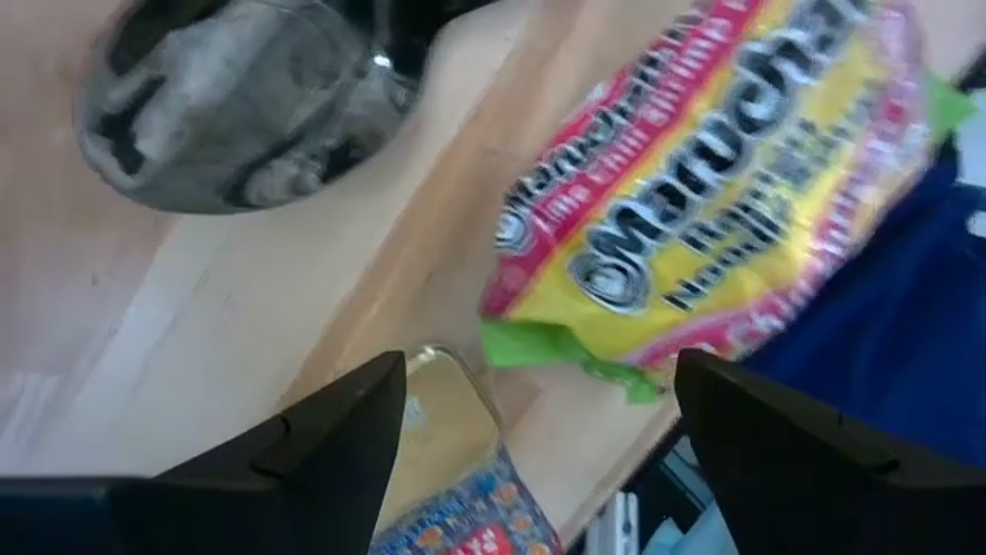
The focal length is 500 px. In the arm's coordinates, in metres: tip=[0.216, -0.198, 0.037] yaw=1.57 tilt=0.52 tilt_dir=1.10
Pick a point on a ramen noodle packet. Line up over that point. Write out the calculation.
Ramen noodle packet: pixel (714, 184)
Spot straight below the gripper: (458, 270)
Offset right in the picture ≈ 0.042 m
Offset up in the picture ≈ 0.035 m
Picture right, in the arm's axes = (cos(yaw), sin(yaw)) = (cos(1.57), sin(1.57)) = (0.001, 1.000)
Picture up, in the arm's axes = (-sin(yaw), cos(yaw)) = (-1.000, 0.001)
Move = offset right × picture right + offset up × picture up = 0.042 × (0.001, 1.000) + 0.035 × (-1.000, 0.001) = (-0.035, 0.042) m
Goal = tip + move = (0.216, -0.198) + (-0.035, 0.042) = (0.181, -0.156) m
Distance to move = √((-0.035)² + 0.042²) = 0.055 m
Already lined up (within 0.02 m)? 0.055 ≥ 0.02, so no
